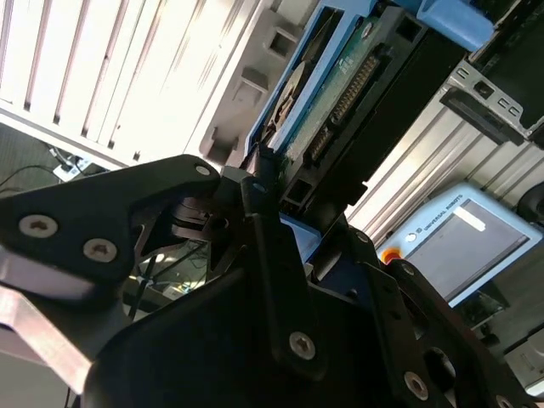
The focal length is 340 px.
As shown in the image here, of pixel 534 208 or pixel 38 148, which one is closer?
pixel 534 208

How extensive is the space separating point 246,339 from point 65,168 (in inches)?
63.54

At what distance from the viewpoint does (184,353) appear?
6.0 centimetres

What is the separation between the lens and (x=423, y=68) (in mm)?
100

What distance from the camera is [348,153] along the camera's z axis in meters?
0.12

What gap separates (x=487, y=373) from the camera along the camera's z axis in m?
0.09

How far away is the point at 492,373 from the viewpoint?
8.7 centimetres

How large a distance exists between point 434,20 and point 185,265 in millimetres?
1762

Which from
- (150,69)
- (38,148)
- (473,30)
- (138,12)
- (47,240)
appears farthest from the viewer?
(38,148)

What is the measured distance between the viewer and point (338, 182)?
0.394ft

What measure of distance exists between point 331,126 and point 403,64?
0.03 m

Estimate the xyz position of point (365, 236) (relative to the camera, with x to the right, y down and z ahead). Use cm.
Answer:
(3.6, 1.3, 12.9)

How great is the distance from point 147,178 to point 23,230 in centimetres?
3.5

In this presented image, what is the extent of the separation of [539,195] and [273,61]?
1.632 ft

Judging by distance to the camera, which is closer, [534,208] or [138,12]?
[138,12]

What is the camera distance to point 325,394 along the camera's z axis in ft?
0.21

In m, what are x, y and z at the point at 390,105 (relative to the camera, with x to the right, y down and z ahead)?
(0.038, -0.030, 0.106)

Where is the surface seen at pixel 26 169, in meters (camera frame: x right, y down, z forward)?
(-1.063, -0.143, 1.455)

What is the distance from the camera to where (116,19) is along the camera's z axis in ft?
1.37

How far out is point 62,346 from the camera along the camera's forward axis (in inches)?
2.36

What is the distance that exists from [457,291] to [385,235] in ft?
0.64

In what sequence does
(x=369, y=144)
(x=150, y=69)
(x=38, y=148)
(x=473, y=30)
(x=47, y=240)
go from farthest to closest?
(x=38, y=148)
(x=150, y=69)
(x=369, y=144)
(x=473, y=30)
(x=47, y=240)

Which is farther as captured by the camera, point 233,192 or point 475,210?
point 475,210
